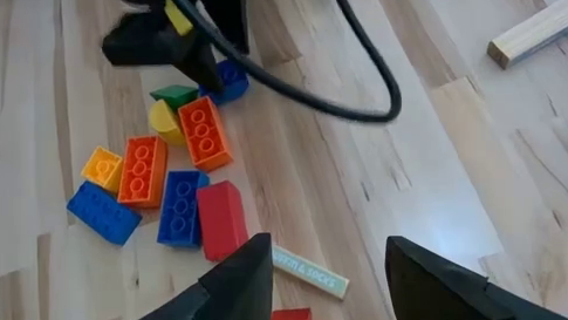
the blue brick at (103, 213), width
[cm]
3.2
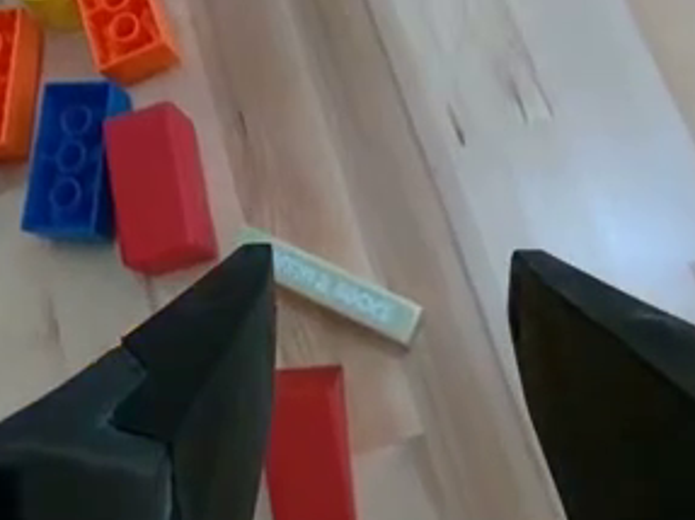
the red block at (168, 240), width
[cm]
3.5
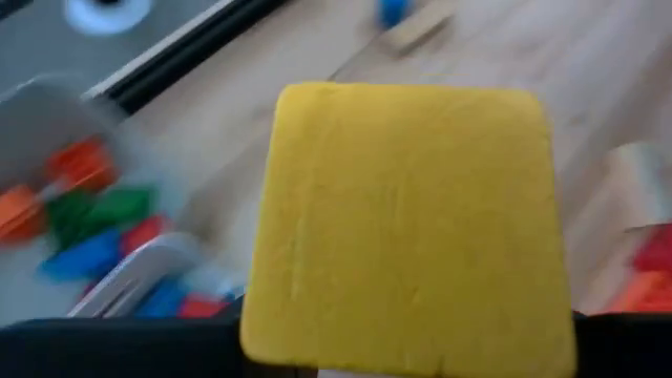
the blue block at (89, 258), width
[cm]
2.6
